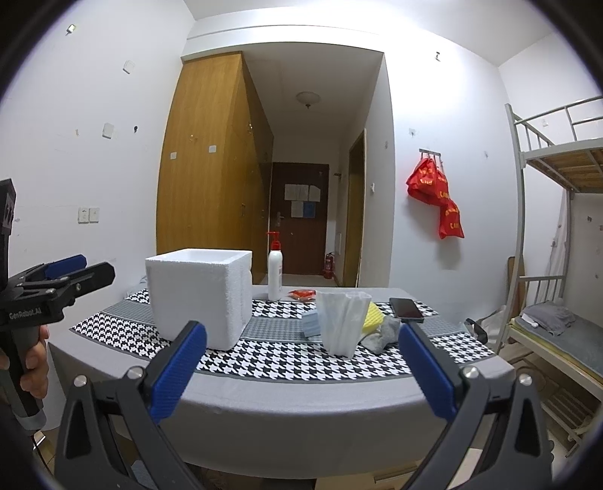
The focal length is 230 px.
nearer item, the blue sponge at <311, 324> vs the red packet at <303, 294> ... the blue sponge
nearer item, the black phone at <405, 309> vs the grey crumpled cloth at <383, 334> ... the grey crumpled cloth
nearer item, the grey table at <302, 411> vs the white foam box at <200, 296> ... the grey table
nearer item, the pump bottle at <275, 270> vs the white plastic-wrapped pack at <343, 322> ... the white plastic-wrapped pack
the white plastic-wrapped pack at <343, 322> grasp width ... 0.081 m
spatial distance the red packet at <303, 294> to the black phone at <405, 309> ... 0.298 m
